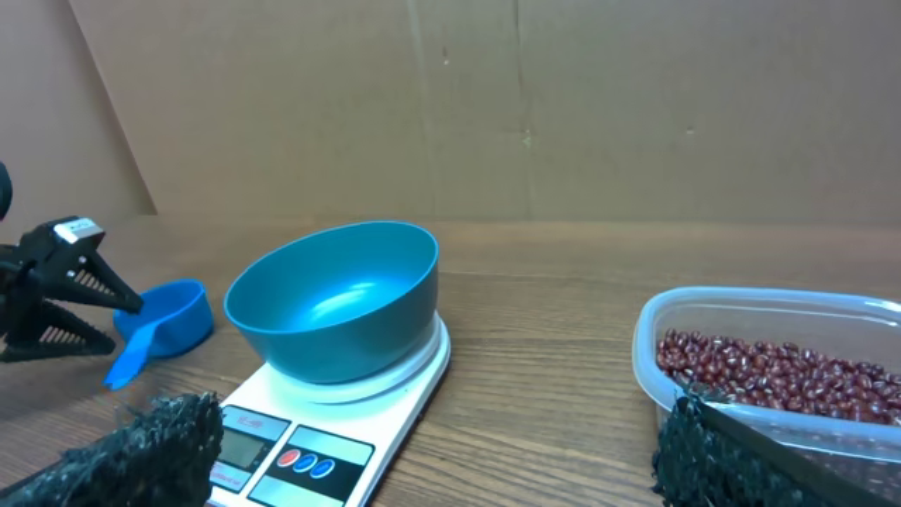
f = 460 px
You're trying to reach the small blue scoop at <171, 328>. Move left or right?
Left

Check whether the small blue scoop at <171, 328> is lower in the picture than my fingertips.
No

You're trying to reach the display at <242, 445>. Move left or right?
Left

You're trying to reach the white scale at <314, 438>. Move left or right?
Left

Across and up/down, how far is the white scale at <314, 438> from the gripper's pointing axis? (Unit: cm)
Left 9.1 cm, then down 17.4 cm

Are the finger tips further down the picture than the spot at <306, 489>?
No

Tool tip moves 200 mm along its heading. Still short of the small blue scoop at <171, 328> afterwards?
Yes

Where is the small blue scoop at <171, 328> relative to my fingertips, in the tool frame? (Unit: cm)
Left 27.3 cm, then down 18.3 cm, then forward 30.0 cm

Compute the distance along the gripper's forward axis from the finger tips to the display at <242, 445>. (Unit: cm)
16.0 cm

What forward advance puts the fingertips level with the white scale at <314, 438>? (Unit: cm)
15.7 cm

